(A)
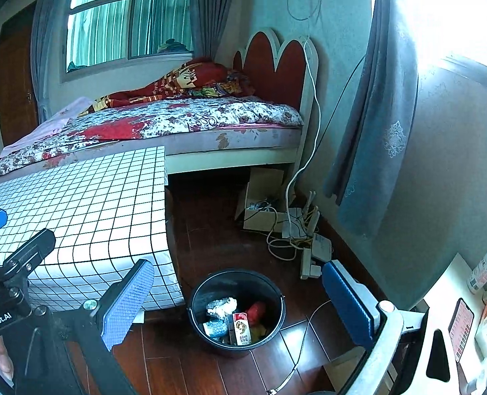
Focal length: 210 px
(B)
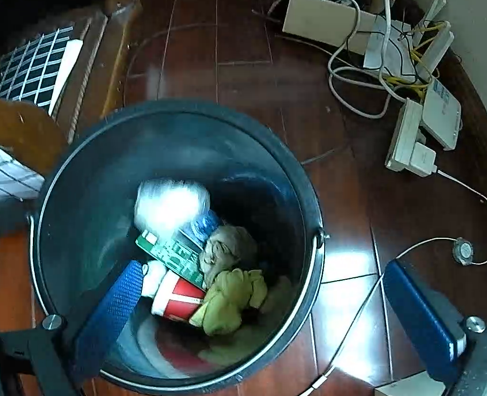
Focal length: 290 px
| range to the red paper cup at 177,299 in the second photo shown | 13.8 inches |
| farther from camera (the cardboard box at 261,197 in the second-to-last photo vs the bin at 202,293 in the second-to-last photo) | the cardboard box |
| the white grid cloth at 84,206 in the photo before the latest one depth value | 16.3 inches |
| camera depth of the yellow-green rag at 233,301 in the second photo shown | 12.7 inches |
